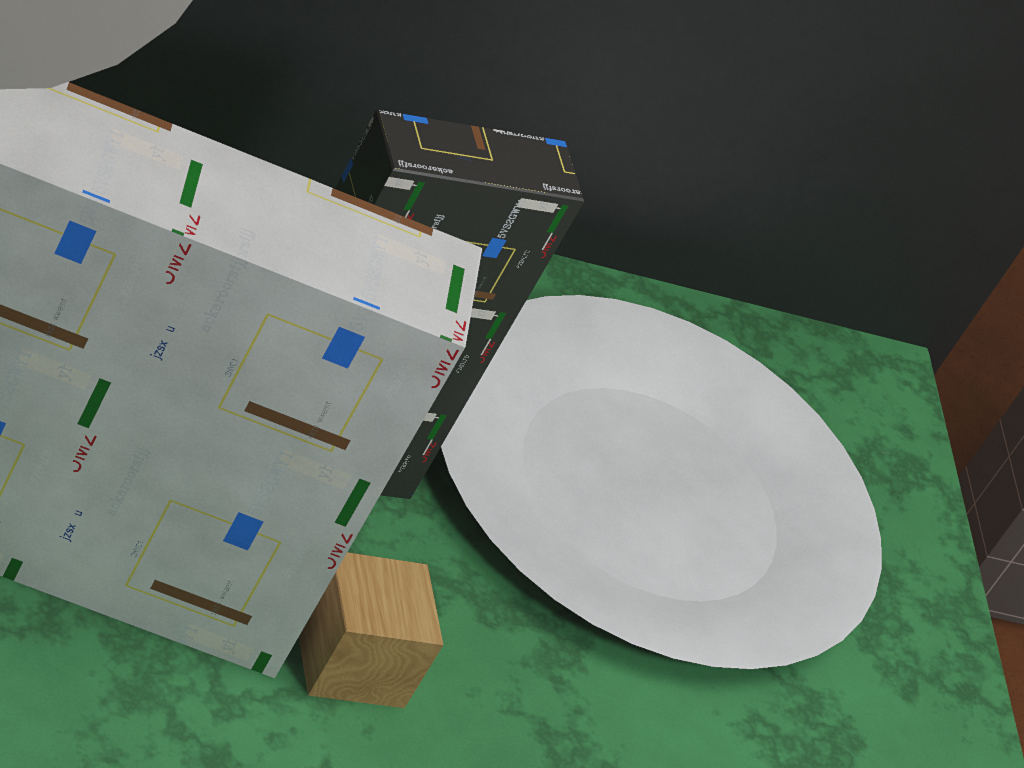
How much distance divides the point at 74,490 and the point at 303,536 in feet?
0.289

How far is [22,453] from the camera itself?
1417 mm

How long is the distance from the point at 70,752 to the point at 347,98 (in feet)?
1.213

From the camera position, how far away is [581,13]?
1.635m

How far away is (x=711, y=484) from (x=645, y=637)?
0.400 ft

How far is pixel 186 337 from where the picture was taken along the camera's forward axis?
1371 mm

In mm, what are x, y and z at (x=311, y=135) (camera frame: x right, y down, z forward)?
(-89, -110, 1672)

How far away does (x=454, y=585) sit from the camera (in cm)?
156.1

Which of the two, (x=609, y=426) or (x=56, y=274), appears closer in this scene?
(x=56, y=274)

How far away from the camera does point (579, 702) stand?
154.4 centimetres

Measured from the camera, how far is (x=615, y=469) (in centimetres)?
164.6

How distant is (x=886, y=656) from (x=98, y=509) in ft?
1.269

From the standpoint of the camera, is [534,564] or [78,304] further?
[534,564]

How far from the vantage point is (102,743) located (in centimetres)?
142.5

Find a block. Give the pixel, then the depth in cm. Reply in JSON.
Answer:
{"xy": [372, 632], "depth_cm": 146.4}

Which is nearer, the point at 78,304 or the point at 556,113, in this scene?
the point at 78,304

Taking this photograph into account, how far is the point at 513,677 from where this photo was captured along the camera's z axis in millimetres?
1538

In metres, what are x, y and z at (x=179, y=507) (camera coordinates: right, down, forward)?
(-0.125, 0.047, 1.427)
